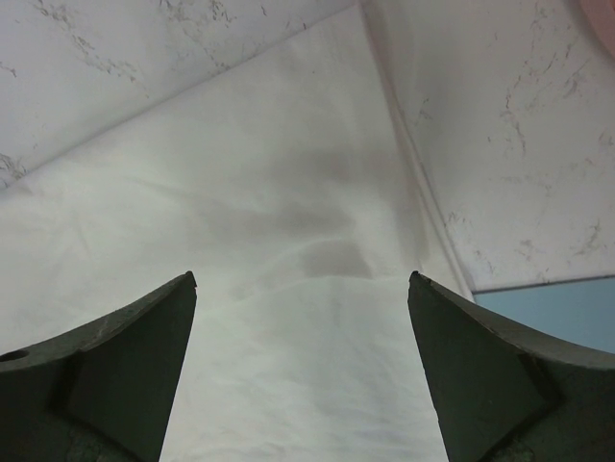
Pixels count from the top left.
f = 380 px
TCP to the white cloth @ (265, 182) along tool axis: 0.074m
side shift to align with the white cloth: left 0.020m
